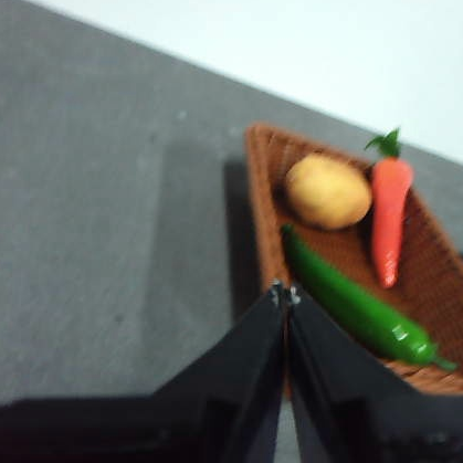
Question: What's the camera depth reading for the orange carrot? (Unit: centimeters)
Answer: Roughly 48.9 centimeters.

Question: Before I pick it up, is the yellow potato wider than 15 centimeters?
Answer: No.

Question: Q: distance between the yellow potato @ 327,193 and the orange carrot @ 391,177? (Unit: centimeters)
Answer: Roughly 9.0 centimeters.

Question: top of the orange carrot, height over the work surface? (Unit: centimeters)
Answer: Roughly 8.5 centimeters.

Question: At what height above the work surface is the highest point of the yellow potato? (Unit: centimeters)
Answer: Roughly 6.8 centimeters.

